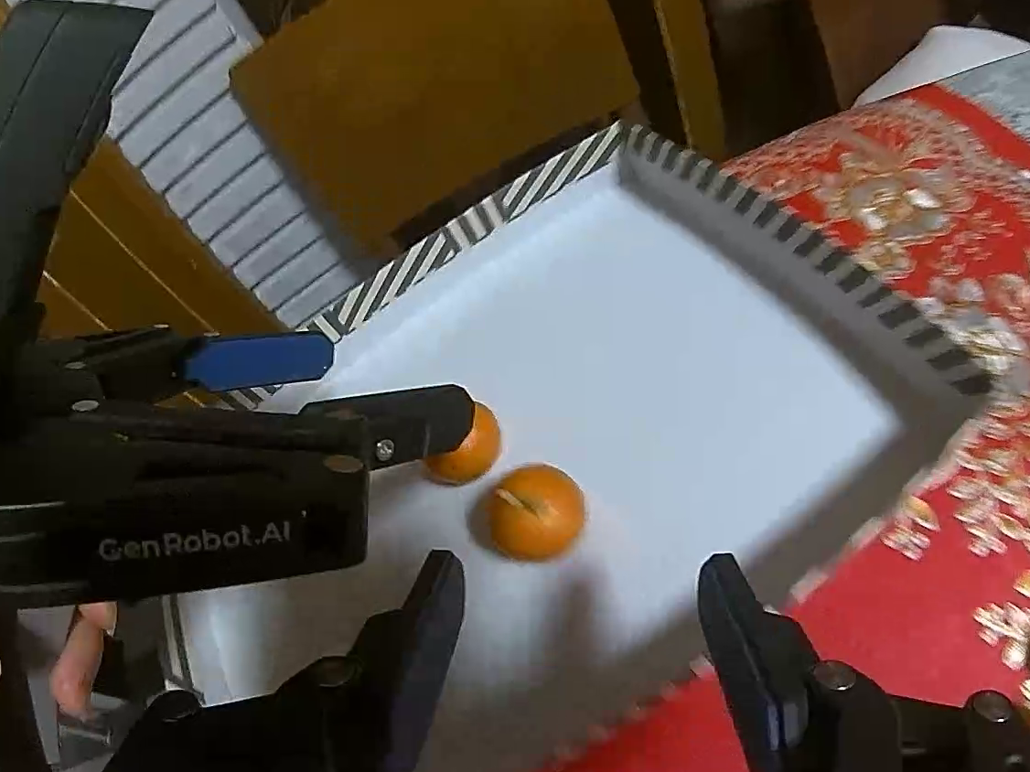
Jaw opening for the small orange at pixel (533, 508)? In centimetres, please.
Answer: around 3.3 cm
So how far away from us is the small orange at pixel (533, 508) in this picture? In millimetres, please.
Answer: around 184 mm
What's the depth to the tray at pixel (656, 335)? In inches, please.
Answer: around 9.2 in
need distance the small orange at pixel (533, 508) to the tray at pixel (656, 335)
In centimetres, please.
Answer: around 9.5 cm
